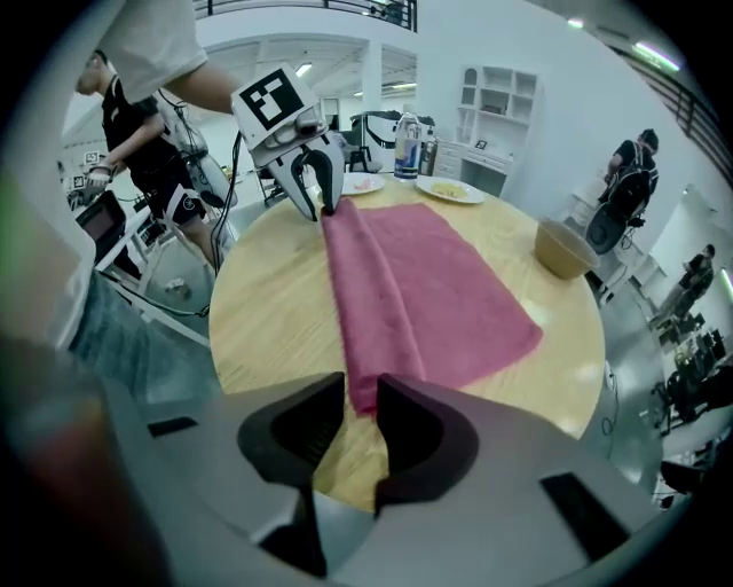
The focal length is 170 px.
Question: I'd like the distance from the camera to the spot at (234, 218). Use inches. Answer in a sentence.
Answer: The distance from the camera to the spot at (234, 218) is 79.9 inches.

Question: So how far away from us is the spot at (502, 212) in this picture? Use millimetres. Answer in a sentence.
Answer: Relative to the camera, the spot at (502, 212) sits at a depth of 287 millimetres.

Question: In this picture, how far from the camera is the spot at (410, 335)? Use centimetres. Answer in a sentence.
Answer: The depth of the spot at (410, 335) is 13.2 centimetres.

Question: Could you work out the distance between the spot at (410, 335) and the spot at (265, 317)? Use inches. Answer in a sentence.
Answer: Measured point to point, the spot at (410, 335) and the spot at (265, 317) are 5.3 inches apart.

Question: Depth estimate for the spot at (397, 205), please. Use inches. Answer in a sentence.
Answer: The z-distance from the camera to the spot at (397, 205) is 11.2 inches.

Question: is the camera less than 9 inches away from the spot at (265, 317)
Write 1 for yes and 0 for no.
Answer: 1

